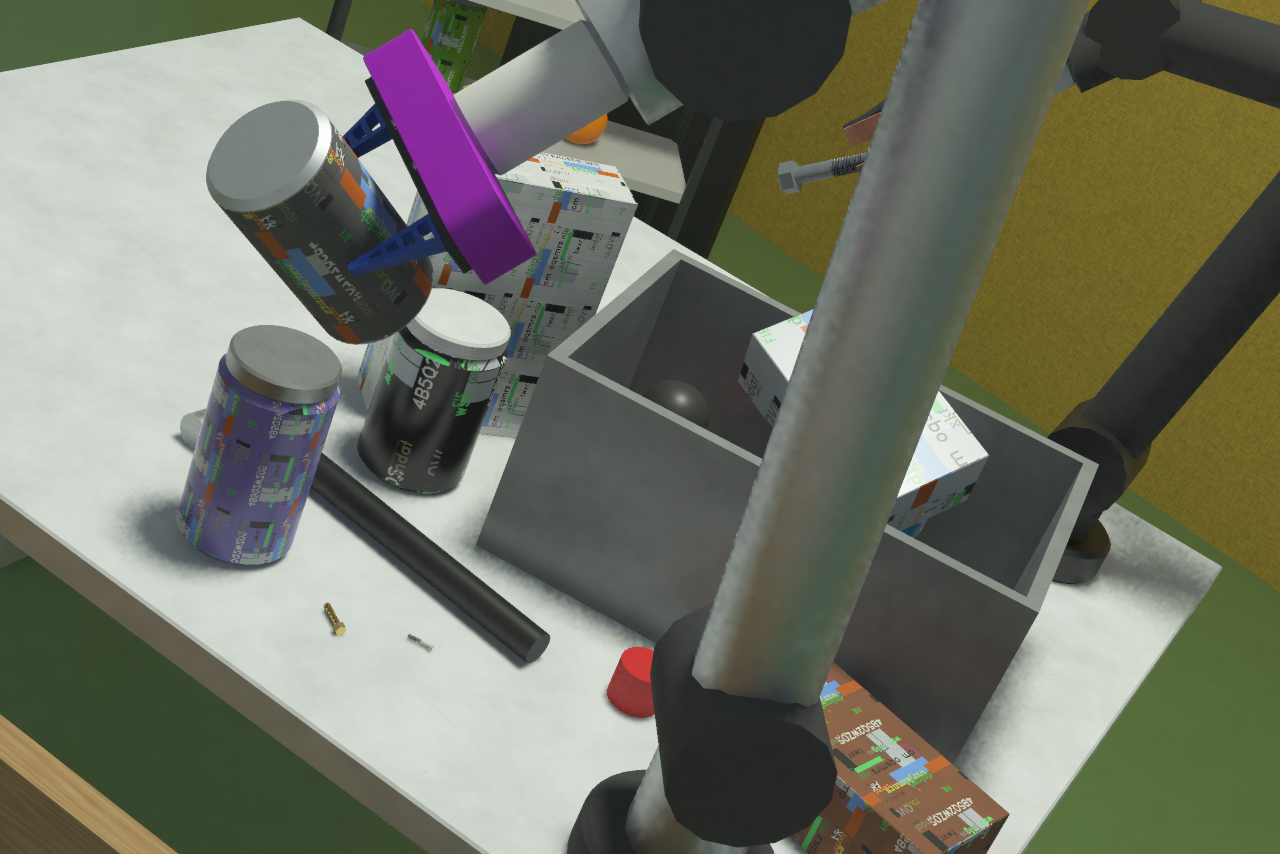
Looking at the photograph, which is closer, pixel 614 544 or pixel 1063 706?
pixel 614 544

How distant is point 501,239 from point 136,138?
100.1cm

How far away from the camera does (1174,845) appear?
3073mm

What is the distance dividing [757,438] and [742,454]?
0.271 meters

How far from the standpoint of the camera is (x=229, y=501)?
1307 millimetres

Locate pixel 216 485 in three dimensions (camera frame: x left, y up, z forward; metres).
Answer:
(0.281, -0.039, 1.305)

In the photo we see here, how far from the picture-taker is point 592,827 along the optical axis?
1.190 metres

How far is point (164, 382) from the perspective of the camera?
4.909 feet

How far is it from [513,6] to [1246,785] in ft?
5.799

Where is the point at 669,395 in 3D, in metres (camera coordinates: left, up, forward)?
(-0.023, 0.024, 1.501)

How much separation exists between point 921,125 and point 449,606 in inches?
23.14

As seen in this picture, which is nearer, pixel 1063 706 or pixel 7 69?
pixel 1063 706

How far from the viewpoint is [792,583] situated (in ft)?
3.495

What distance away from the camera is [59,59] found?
4.035 metres

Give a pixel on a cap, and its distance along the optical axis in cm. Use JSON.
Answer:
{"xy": [633, 683], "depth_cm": 134.0}

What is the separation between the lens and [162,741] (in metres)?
2.499

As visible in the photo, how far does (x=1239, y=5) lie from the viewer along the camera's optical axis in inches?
147.33

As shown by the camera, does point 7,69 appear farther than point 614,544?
Yes
